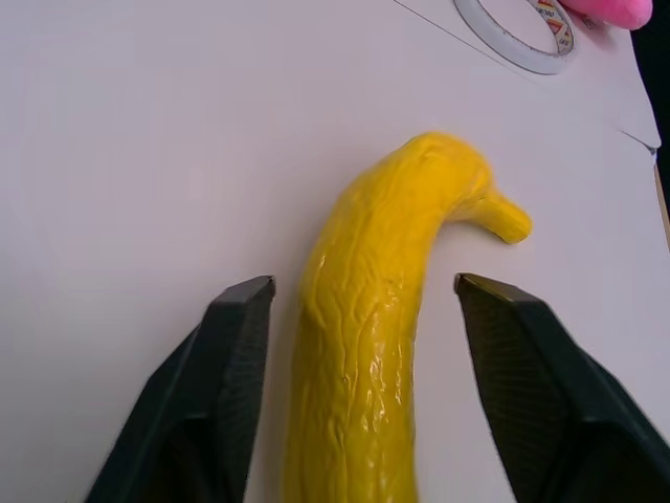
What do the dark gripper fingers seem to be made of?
Black plastic or rubber
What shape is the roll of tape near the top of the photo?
It is a ring with a hollow centre.
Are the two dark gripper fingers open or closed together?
Open, with a gap between
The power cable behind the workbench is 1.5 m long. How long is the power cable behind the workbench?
1.5 m
What's nearer the camera in this picture, the surface at column 437, row 30 or the surface at column 186, row 239? Tell me briefly.
The surface at column 186, row 239.
